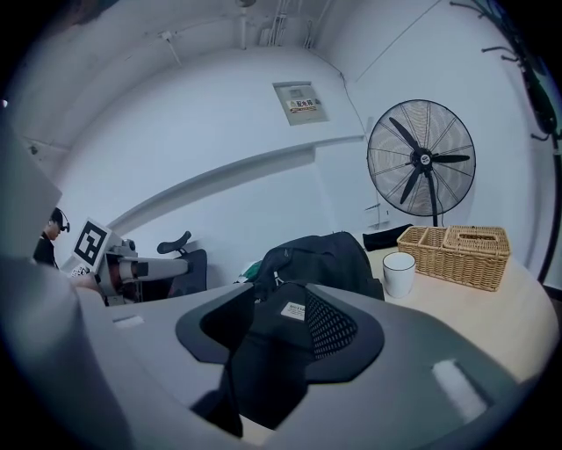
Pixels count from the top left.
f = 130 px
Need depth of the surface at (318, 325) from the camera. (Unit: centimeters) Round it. 8 cm
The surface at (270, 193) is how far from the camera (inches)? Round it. 47 in
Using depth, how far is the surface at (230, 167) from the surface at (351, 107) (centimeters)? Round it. 150 cm
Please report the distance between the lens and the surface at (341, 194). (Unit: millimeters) 1255 mm
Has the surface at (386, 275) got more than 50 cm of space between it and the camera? no
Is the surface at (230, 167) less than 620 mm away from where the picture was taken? no
